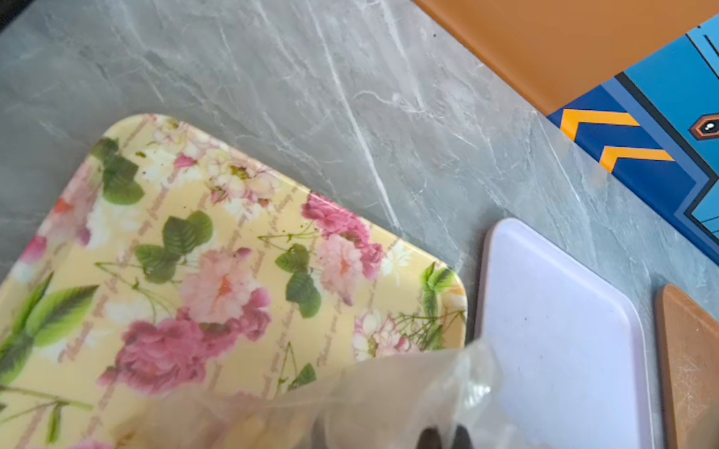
Query: depth of the floral tray seen at 130,288
Options: 12.5 cm | 21.3 cm | 7.4 cm
Result: 21.3 cm
Query: How far is the point at 393,49 from me, looking through this camera?
Options: 20.9 cm | 57.8 cm | 34.8 cm | 96.0 cm
Result: 34.8 cm
Query: how far away is the point at 336,9 from the camera in this shot
Options: 32.7 cm | 21.9 cm
Result: 32.7 cm
Query: Which one's nearer, the point at 448,393 or the point at 661,448?
Options: the point at 448,393 | the point at 661,448
Result: the point at 448,393
Query: Find the depth of the point at 442,183.
Options: 33.5 cm | 66.1 cm
Result: 33.5 cm
Query: Tell me the distance from the camera to the point at 440,173.
Options: 22.7 cm | 15.2 cm | 33.7 cm | 10.2 cm
Result: 33.7 cm
